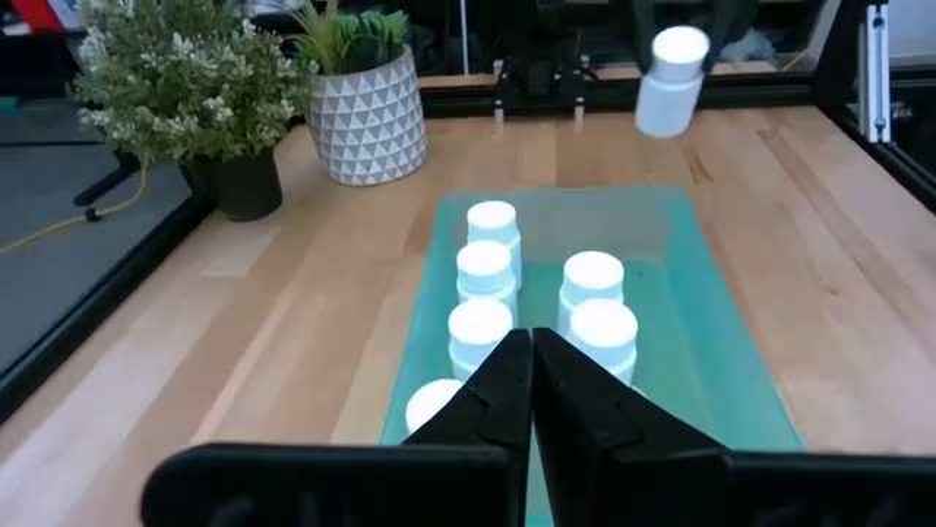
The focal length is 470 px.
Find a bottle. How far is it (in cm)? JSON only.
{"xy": [670, 82], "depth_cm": 33.1}
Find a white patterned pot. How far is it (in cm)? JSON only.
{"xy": [366, 111], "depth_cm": 49.2}
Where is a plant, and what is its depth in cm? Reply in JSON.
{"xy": [193, 88], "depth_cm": 38.8}
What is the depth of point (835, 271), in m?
0.38
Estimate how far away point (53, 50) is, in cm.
248.9
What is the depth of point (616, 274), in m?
0.29
